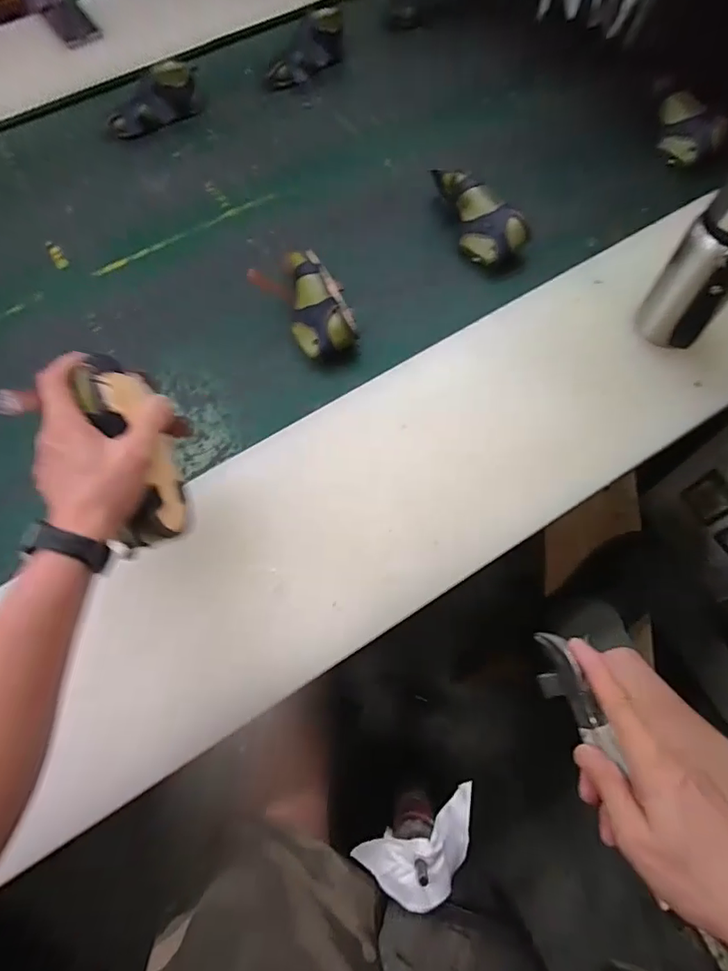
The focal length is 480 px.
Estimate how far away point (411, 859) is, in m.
0.426
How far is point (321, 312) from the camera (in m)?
0.591
